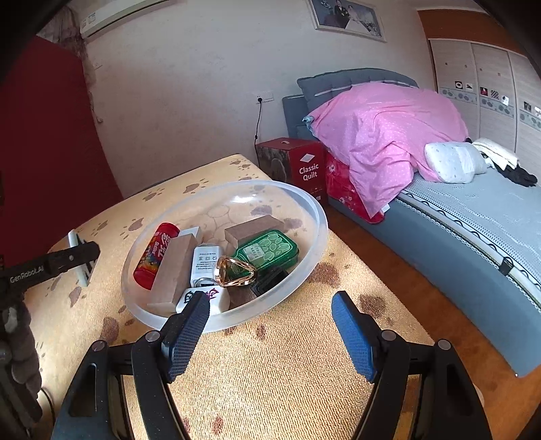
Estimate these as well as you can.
Query: Okay, the spot at [446, 295] versus the spot at [113, 273]: which one's closer to the camera? Reply in plain English.
Result: Of the spot at [446, 295] and the spot at [113, 273], the lower depth value goes to the spot at [113, 273].
Query: Which sits in front relative to the camera, the spot at [340, 90] or the spot at [231, 272]? Reply in plain English.
Result: Between the spot at [340, 90] and the spot at [231, 272], the one more in the foreground is the spot at [231, 272].
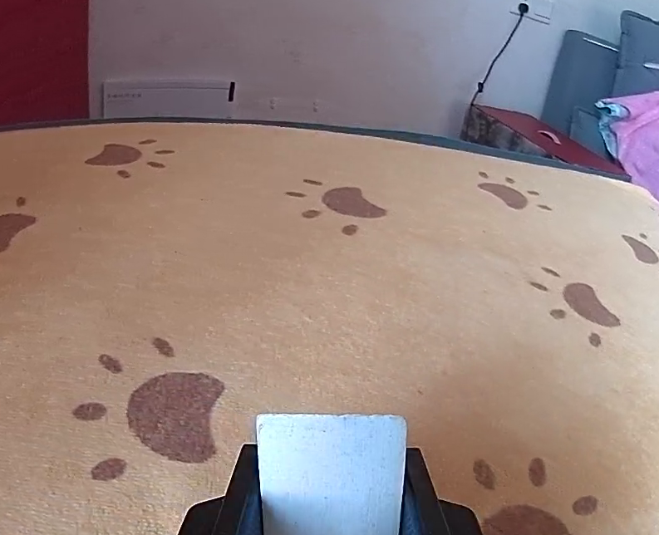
Query: Okay, the spot at [316, 130] versus the spot at [488, 124]: which one's closer to the camera? Reply in plain English.
Result: Of the spot at [316, 130] and the spot at [488, 124], the lower depth value goes to the spot at [316, 130].
Query: Which sits in front relative to the camera, the spot at [322, 290] or the spot at [466, 433]? Reply in plain English.
Result: Between the spot at [322, 290] and the spot at [466, 433], the one more in the foreground is the spot at [466, 433].
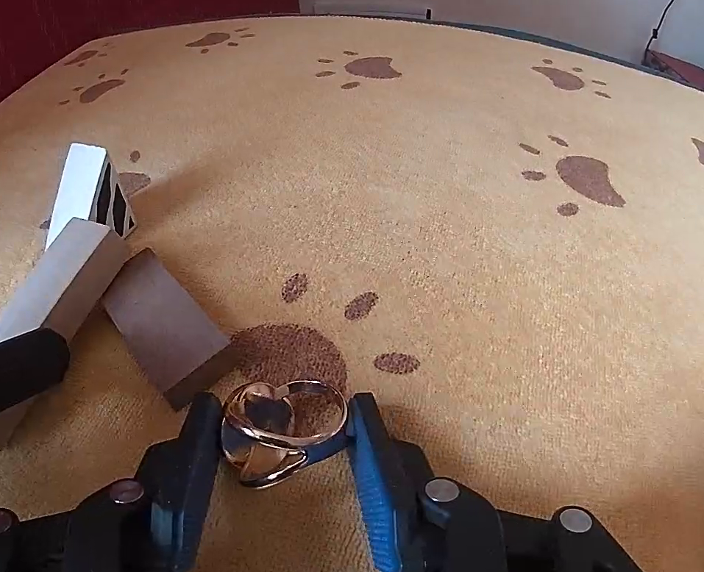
Query: Okay, the spot at [95, 364] versus the spot at [495, 490]: which one's closer to the camera? Reply in plain English.
Result: Of the spot at [95, 364] and the spot at [495, 490], the lower depth value goes to the spot at [495, 490].
Query: Which sits in front relative to the camera, the spot at [367, 160] or the spot at [530, 381]? Reply in plain English.
Result: Between the spot at [367, 160] and the spot at [530, 381], the one more in the foreground is the spot at [530, 381].
